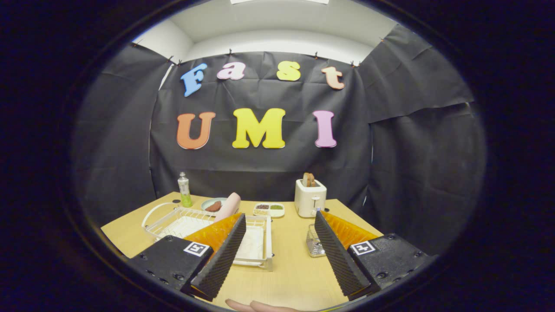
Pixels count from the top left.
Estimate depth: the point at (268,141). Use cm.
90.7 cm.
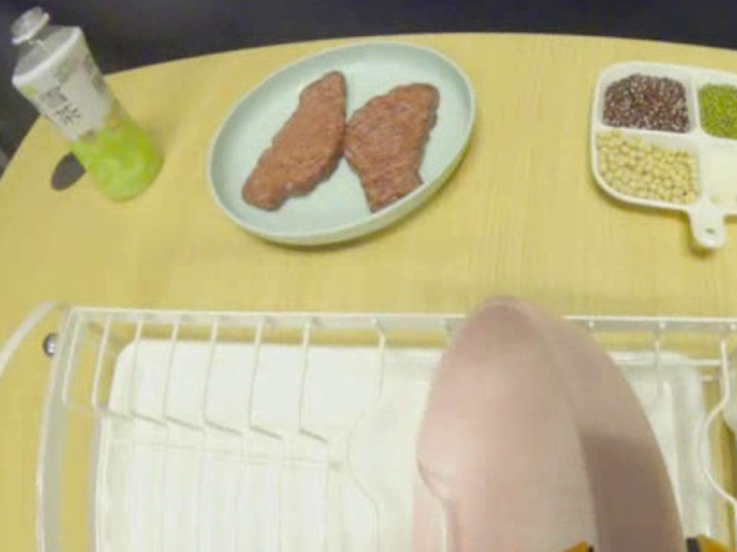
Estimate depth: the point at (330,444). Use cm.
33.2 cm.
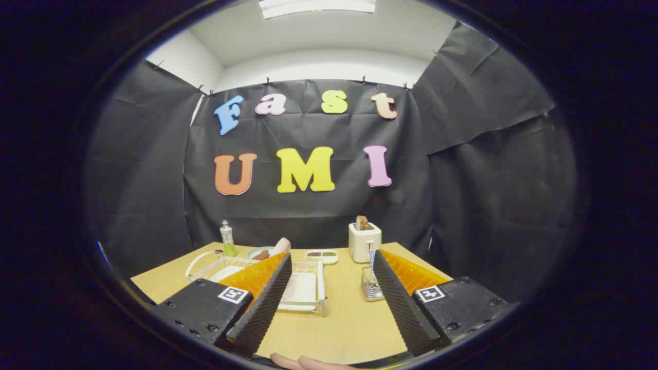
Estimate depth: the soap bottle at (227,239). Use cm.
64.4 cm.
